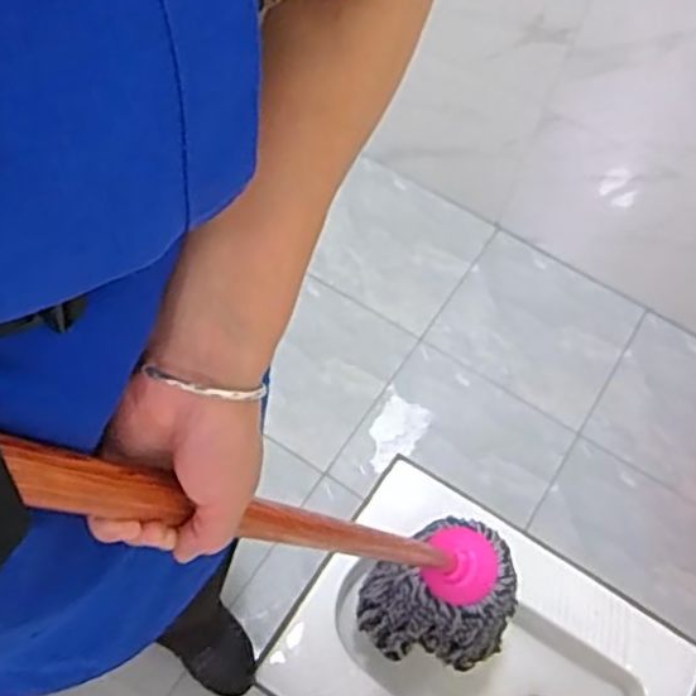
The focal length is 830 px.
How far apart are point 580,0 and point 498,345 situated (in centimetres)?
51.3

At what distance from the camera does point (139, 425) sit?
0.35m

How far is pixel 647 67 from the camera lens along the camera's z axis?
3.959 ft

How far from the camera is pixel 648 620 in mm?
1154

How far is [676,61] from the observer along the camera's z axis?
3.895 ft

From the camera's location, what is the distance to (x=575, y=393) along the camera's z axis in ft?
4.38

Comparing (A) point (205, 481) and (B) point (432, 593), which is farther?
(B) point (432, 593)

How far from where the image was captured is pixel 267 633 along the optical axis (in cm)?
108.9

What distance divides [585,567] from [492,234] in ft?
1.97

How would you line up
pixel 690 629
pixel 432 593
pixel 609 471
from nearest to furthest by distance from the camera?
1. pixel 432 593
2. pixel 690 629
3. pixel 609 471

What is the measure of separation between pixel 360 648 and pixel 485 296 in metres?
0.61

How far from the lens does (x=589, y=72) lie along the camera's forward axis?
1224 millimetres

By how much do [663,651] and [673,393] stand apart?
41.0cm

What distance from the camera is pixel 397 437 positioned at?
4.174 feet

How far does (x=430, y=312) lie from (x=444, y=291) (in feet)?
0.16

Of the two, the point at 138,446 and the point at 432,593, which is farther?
the point at 432,593

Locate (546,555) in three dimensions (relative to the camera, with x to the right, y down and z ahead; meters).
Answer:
(0.283, 0.297, 1.198)

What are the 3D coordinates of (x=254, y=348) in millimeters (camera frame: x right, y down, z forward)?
(-39, 0, 342)

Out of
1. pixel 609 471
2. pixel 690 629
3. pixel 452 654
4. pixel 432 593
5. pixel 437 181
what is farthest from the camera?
pixel 437 181

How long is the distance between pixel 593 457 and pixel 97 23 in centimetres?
124.1

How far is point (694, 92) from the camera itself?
1.21 meters

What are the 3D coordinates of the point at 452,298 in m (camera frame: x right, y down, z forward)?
(0.173, -0.081, 1.397)

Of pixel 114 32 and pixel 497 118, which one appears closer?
pixel 114 32
